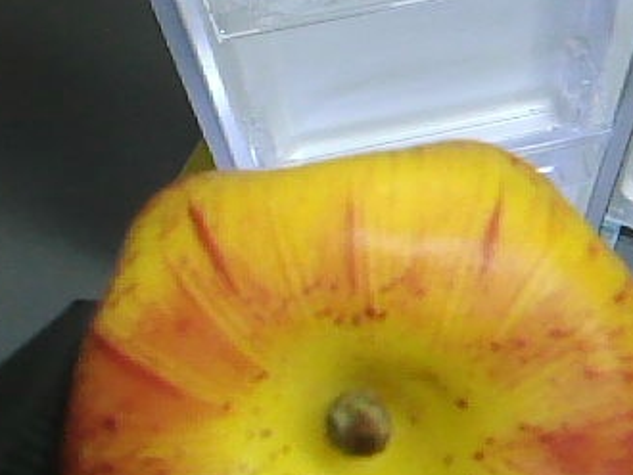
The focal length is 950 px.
Estimate the distance between the camera and point (x=599, y=167). Use cm. Format: JSON -> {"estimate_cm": 90.0}
How far away does point (x=582, y=338) sit from the point where this was shot (cm)? Format: JSON -> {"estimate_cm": 9.4}
Range to point (x=476, y=113) (cm)? Format: JSON -> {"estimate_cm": 79.3}
At what distance from the camera does point (x=532, y=184) appear (cm)? Format: JSON -> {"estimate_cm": 10.3}
So how far away from us is point (x=321, y=424) in this picture (cm)? Format: JSON -> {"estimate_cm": 9.8}
in the picture how much farther away point (x=58, y=108) is than point (x=248, y=108)
Use cm. Format: JSON -> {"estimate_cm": 68.3}
What distance separates point (x=582, y=338) from point (x=532, y=184) (cm)? Format: JSON -> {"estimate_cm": 1.8}
